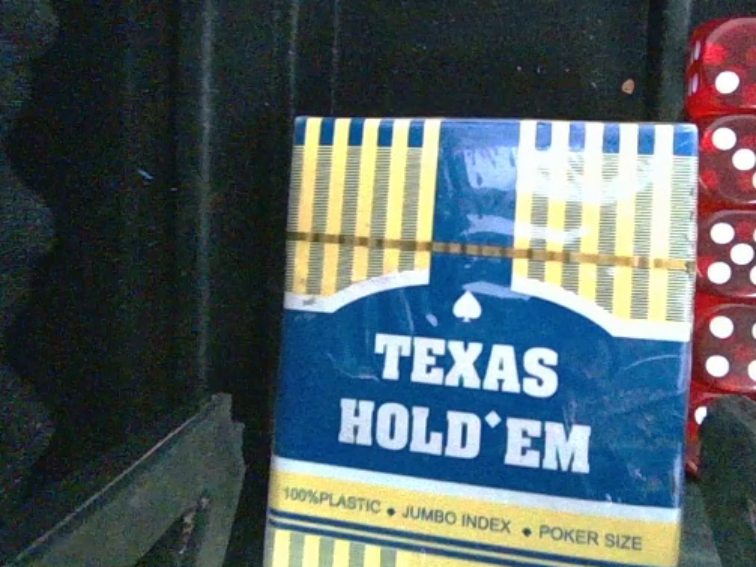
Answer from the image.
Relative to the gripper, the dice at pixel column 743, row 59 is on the right.
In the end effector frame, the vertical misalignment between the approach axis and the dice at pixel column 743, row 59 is 5.5 centimetres up.
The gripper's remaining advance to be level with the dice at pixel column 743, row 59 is 2.9 centimetres.
